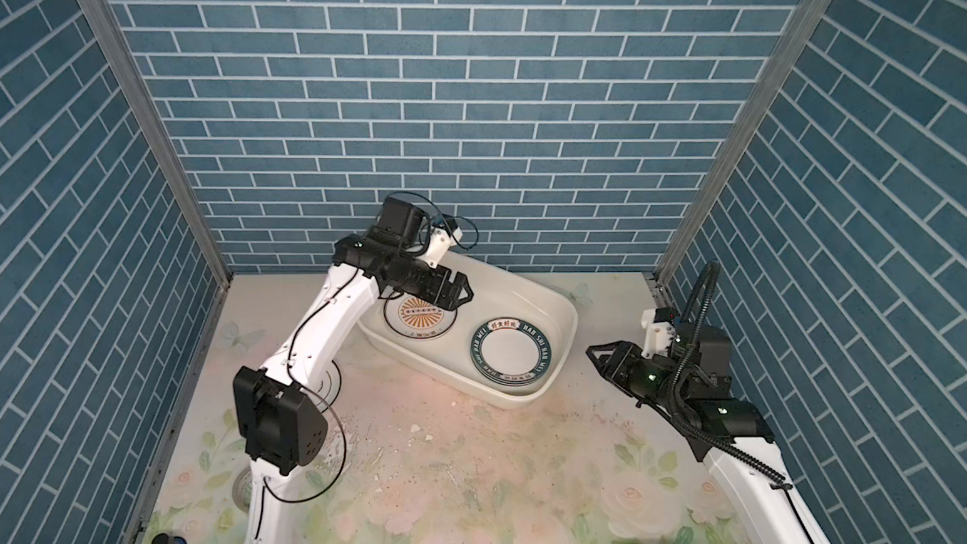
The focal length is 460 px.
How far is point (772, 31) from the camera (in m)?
0.824
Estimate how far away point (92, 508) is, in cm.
77.5
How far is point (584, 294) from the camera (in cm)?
120.8
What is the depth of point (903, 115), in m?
0.644
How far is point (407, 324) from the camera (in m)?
1.103
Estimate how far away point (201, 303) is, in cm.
117.1
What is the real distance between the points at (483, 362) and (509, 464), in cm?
22.8
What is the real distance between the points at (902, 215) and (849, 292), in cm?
13.0
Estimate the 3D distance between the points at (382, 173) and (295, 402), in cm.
67.4
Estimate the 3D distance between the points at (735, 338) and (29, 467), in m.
1.284
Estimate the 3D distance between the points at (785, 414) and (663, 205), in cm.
52.6
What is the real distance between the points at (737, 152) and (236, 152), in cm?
107.2
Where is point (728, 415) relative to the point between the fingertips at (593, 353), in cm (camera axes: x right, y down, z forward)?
7.0, 5.3, -25.0
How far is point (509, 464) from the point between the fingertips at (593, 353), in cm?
28.4
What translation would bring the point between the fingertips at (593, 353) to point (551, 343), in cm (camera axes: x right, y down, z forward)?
0.6, 0.0, 28.9
